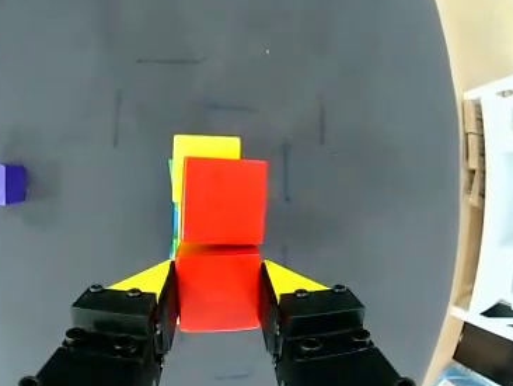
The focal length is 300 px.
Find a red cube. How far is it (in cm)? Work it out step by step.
Position in the image: (224, 191)
Endpoints: (221, 243), (226, 159)
Size in pixels = sqrt((226 - 221)^2 + (243 - 159)^2) = 84 px
Real size ≈ 3.0 cm
Distance = focal length * real size / size in pixels = 300 * 3.0 / 84 = 10.7 cm
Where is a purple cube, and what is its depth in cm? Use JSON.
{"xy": [0, 181], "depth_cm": 16.8}
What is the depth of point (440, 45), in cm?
26.2
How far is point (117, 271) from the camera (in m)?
0.204
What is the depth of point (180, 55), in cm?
22.3
